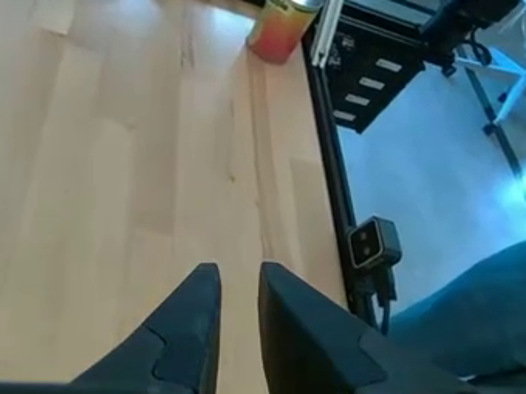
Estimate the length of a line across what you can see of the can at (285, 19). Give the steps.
Actual span ≈ 6.3 cm
Edge pixels: (263, 8), (305, 29)
Span in pixels = √((305 − 263)² + (29 − 8)²) = 47 px
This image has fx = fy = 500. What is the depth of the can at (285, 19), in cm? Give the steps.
Distance = focal length × actual span ÷ span in pixels = 500 × 6.3 ÷ 47 = 67.0 cm
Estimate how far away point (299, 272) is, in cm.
51.6
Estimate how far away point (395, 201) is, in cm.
193.2
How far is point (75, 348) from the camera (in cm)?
39.7
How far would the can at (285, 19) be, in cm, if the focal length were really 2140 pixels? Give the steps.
Distance = focal length × actual span ÷ span in pixels = 2140 × 6.3 ÷ 47 = 286.9 cm
